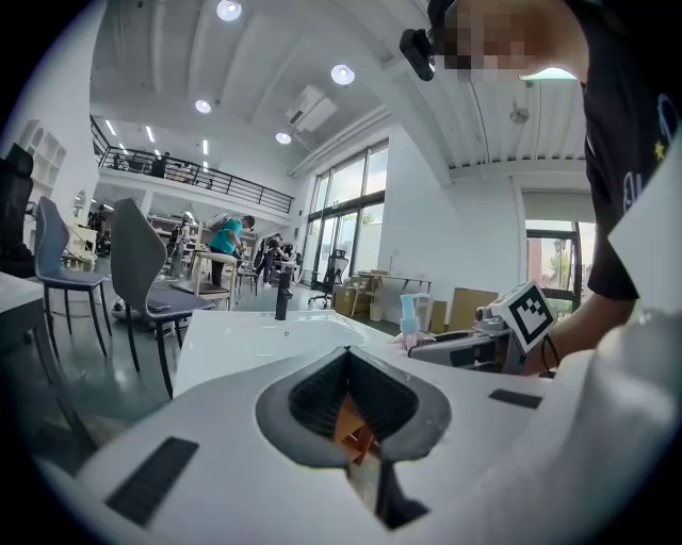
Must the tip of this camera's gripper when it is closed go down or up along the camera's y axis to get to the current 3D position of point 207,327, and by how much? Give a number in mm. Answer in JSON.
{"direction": "down", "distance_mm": 109}

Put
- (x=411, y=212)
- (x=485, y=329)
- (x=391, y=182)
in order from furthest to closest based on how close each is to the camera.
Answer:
1. (x=391, y=182)
2. (x=411, y=212)
3. (x=485, y=329)

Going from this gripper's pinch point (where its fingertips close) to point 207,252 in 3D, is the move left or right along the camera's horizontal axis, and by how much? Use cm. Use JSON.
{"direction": "left", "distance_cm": 88.7}

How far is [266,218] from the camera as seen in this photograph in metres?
5.48

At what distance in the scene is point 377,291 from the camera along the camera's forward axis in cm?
280.2

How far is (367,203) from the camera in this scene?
3751 mm

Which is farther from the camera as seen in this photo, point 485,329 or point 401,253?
point 401,253

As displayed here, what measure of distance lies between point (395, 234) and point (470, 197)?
1394mm

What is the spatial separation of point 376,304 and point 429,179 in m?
2.40

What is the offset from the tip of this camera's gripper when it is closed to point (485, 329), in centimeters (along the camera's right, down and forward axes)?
(17.3, 2.4, 4.9)

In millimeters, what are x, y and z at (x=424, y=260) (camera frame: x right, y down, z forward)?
(1298, -145, 2434)

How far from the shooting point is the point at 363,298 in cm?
268.5

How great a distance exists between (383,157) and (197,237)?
6195 mm

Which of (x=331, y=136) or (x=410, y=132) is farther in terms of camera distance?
(x=331, y=136)

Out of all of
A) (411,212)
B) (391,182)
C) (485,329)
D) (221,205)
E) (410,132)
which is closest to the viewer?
(485,329)

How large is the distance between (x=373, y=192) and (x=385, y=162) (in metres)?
0.87

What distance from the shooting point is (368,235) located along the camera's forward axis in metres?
3.75

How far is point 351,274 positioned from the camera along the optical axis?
395.1 centimetres

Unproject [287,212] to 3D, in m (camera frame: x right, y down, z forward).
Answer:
(-2.324, -2.335, 6.184)

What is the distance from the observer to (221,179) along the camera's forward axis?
14.331 feet

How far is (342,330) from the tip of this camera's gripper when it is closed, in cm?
51.4

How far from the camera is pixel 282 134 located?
4053 mm

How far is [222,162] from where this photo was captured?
13.825 ft

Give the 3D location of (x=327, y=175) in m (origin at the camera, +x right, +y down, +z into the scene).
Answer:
(-0.590, -3.406, 5.309)

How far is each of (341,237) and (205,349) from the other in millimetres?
4269

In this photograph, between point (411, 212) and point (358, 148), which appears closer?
point (411, 212)

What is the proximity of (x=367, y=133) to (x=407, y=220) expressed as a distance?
2.99 m
